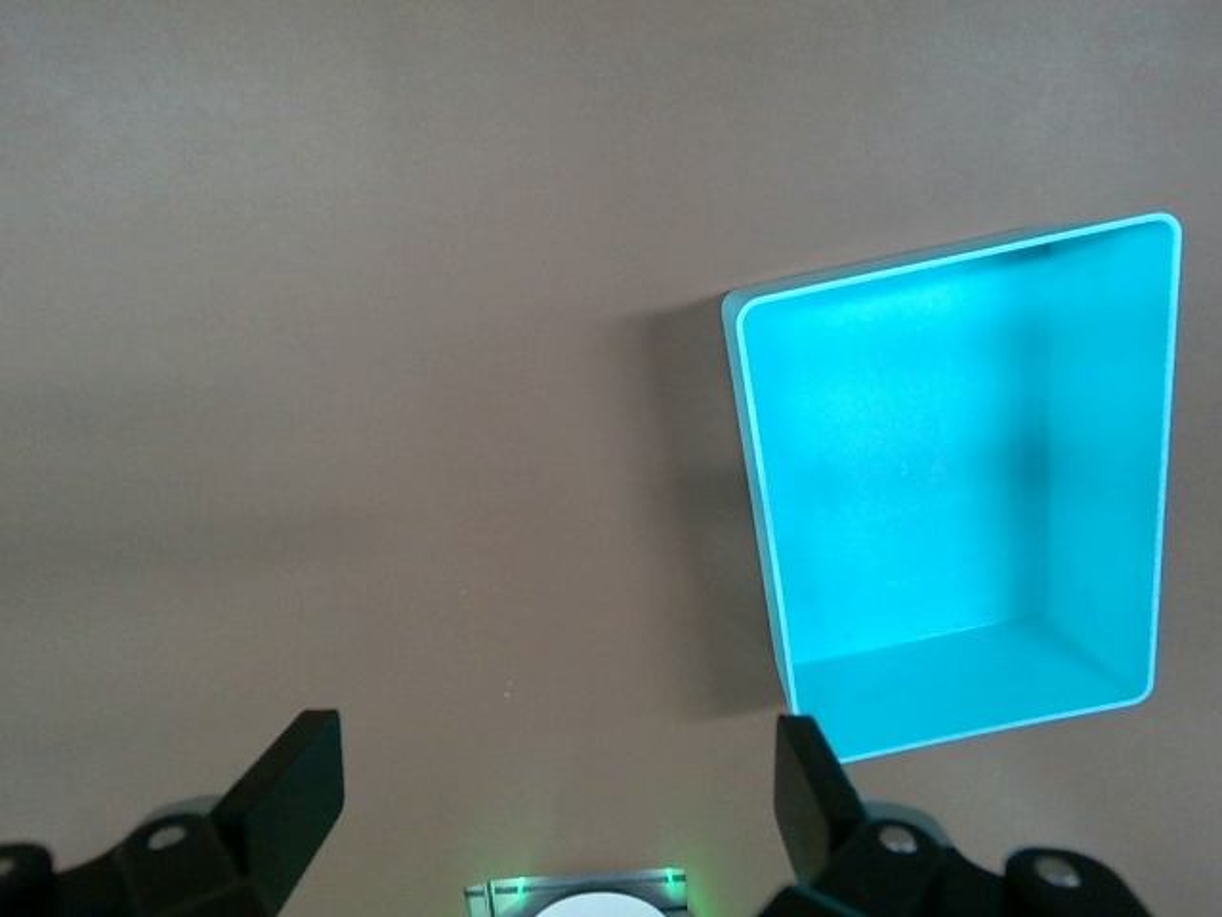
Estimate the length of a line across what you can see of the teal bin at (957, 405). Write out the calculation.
Real span: about 25.7 cm
Opposite edges: (756, 523), (1168, 460)
Span in pixels = sqrt((1168 - 756)^2 + (523 - 460)^2) = 417 px
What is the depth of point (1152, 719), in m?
0.628
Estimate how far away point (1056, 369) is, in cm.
51.7
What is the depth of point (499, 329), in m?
0.488
